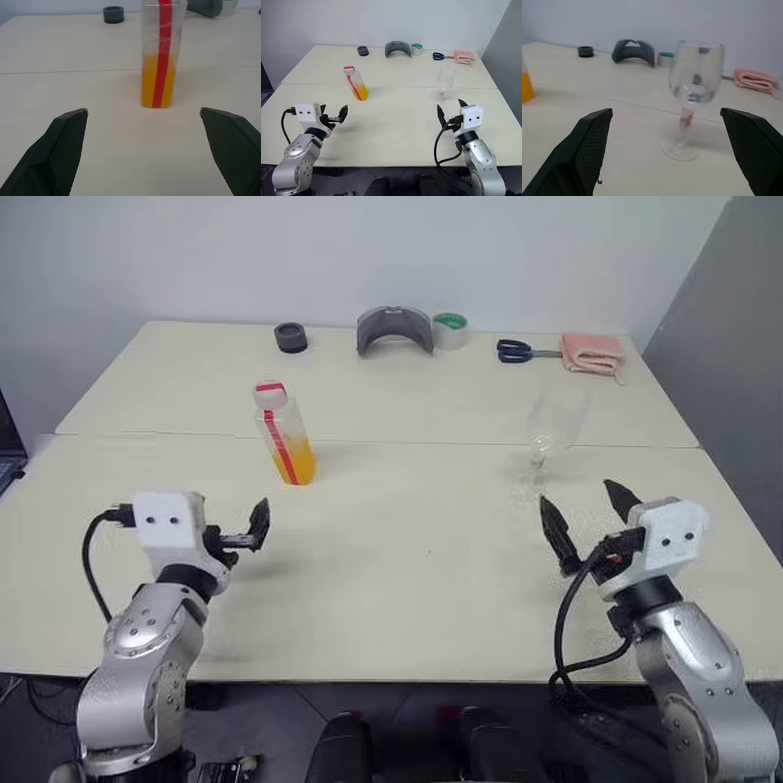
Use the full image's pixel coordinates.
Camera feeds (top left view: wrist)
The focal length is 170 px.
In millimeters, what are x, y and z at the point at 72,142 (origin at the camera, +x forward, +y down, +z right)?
(77, 20, -26)

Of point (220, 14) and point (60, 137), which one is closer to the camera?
point (60, 137)

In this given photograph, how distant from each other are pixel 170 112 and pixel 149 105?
29 mm

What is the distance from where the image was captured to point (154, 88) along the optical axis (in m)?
0.211

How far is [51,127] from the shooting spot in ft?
0.234

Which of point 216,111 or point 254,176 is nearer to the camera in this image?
point 254,176

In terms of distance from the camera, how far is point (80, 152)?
8.7 centimetres

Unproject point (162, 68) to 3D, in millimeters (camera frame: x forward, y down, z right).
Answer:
(194, -33, 36)

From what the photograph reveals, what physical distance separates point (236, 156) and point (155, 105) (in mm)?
158

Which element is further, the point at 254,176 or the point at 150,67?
the point at 150,67

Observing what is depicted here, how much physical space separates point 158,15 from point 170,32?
0.021m

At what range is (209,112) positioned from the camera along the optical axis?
0.089 metres

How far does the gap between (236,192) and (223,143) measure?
0.021 m

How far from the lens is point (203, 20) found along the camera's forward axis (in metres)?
0.506

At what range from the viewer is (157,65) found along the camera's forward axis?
19.1cm

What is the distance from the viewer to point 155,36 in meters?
0.172

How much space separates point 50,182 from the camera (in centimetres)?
6.0
